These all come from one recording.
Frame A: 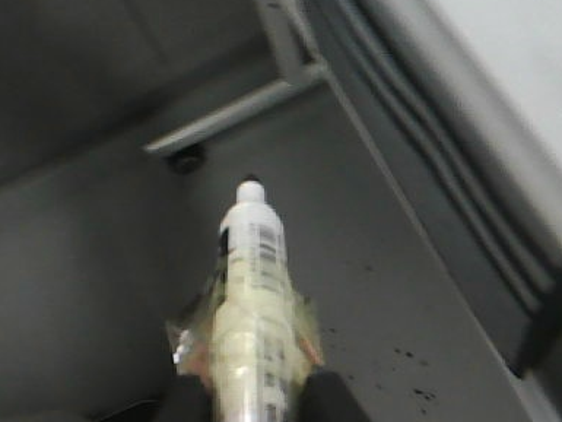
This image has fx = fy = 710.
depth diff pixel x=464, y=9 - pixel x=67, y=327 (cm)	-90
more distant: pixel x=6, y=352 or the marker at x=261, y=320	pixel x=6, y=352
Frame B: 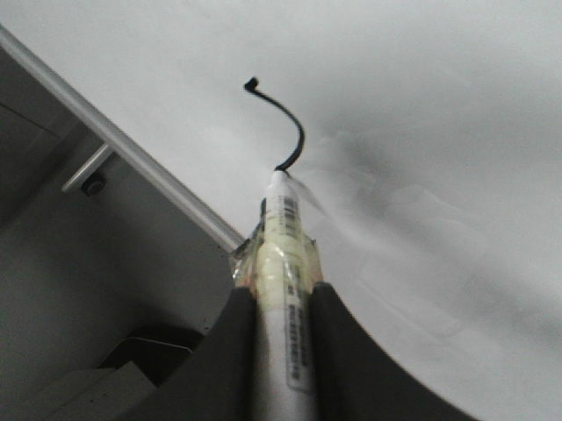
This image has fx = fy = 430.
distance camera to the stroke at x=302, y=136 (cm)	16
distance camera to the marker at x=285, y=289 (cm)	11
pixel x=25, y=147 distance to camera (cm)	106
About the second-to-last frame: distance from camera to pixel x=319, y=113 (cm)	126
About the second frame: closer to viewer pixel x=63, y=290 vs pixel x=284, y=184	pixel x=284, y=184
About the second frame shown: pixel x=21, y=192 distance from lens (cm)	116
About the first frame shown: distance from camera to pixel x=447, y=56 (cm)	31
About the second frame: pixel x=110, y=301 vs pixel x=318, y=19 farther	pixel x=110, y=301
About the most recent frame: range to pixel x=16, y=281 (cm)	118
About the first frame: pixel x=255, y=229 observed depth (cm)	15
